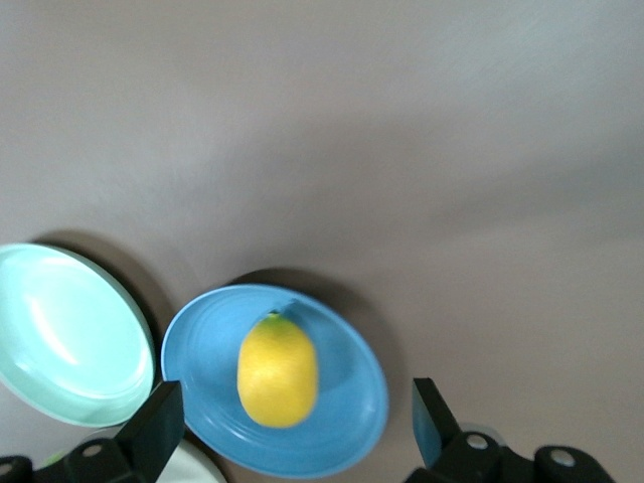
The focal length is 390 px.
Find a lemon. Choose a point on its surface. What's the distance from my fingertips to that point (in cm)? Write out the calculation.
Where the fingertips would meet: pixel (298, 384), depth ≈ 16.4 cm
Lemon: pixel (277, 370), depth ≈ 28.6 cm
Ahead = object depth − fingertip depth = 28.6 − 16.4 = 12.2 cm
Right of the fingertips ≈ -2.4 cm
Down from the fingertips ≈ 3.4 cm
Straight-line distance = √(ahead² + right² + down²) = √(12.2² + (-2.4)² + 3.4²) = 12.9 cm
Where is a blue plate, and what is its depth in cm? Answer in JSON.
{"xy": [348, 427], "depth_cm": 34.0}
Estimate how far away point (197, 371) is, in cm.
36.3
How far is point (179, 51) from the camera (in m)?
0.278
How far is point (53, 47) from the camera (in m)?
0.299
